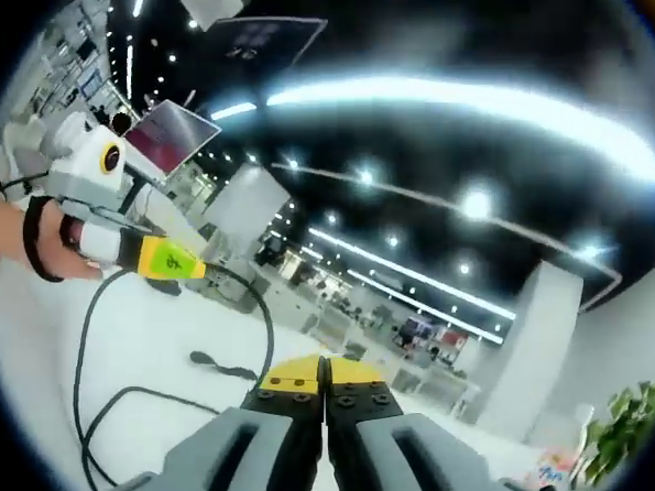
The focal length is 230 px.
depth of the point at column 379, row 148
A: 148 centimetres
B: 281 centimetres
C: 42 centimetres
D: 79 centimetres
B
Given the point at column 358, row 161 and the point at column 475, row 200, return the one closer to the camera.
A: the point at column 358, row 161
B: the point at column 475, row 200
B
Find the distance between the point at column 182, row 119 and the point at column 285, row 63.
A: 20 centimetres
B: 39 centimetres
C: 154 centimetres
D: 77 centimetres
B
